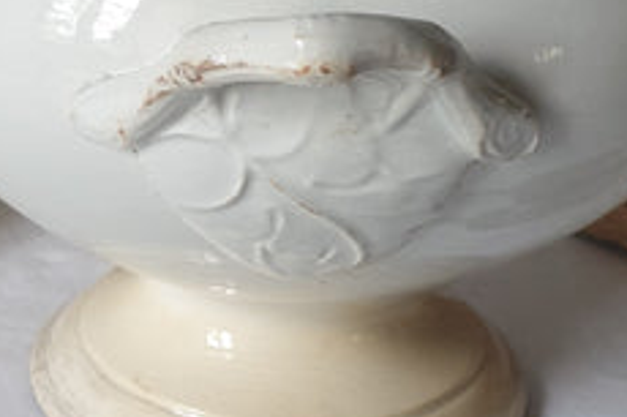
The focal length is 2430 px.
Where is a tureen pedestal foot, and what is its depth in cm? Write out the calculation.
Location: (279, 396)
Endpoints: (34, 374), (519, 412)
Apparent span = √((519 − 34)² + (412 − 374)²) = 486 px
True span ≈ 13.2 cm
Depth = focal length × true span ÷ apparent span = 2430 × 13.2 ÷ 486 = 66.0 cm
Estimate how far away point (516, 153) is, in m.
0.563
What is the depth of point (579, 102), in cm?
57.2
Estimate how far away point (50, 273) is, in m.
0.773
